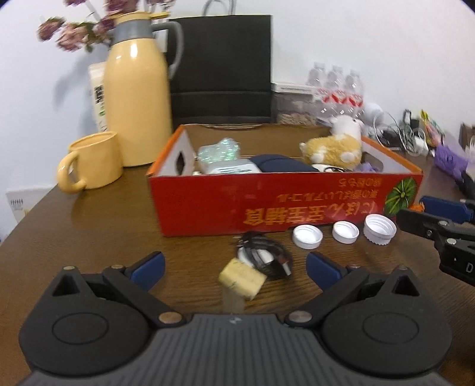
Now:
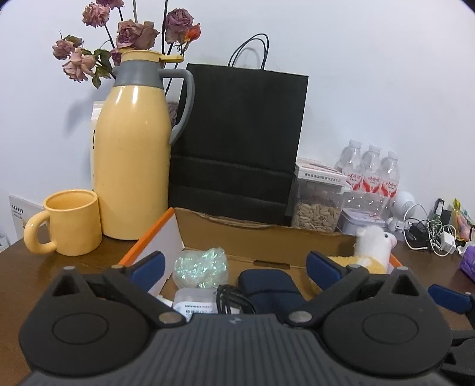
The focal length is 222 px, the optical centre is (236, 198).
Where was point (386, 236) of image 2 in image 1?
[354, 121]
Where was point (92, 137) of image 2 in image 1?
[93, 94]
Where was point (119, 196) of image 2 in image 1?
[135, 127]
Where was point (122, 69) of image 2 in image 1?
[118, 29]
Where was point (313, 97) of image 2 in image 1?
[277, 32]
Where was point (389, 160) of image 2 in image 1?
[352, 77]
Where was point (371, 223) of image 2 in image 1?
hidden
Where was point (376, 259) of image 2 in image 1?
[348, 134]
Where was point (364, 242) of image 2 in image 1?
[337, 125]
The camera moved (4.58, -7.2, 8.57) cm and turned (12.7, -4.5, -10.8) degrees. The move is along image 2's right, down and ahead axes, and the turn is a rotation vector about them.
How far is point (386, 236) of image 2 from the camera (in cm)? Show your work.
Match in image 1: (354, 121)
Lens distortion: too large to triangulate
Depth ≈ 26.0 cm
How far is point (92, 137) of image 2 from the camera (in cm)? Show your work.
Match in image 1: (93, 94)
Lens distortion: too large to triangulate
Depth ≈ 37.1 cm
